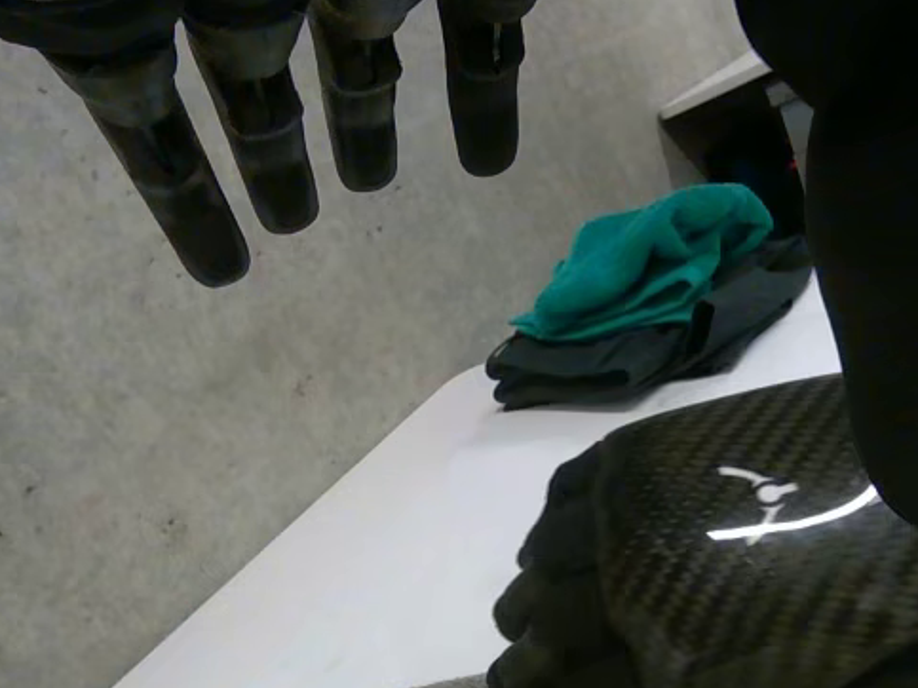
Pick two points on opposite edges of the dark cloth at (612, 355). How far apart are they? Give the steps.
Physical span ~ 29.9 cm
Edge pixels: (496, 398), (806, 284)
Span in the image = sqrt((806 - 496)**2 + (398 - 284)**2) = 330 px
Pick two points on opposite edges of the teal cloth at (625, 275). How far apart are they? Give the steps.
Physical span ~ 22.0 cm
Edge pixels: (534, 307), (770, 226)
Span in the image = sqrt((770 - 534)**2 + (307 - 226)**2) = 250 px
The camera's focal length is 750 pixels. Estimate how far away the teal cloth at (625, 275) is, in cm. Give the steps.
Depth = focal length * physical span / span in the image = 750 * 22.0 / 250 = 66.0 cm
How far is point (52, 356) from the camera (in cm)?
61.2
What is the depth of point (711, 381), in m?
0.58
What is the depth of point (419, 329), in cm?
95.9
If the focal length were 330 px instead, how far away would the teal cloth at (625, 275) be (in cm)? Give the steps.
Depth = focal length * physical span / span in the image = 330 * 22.0 / 250 = 29.0 cm
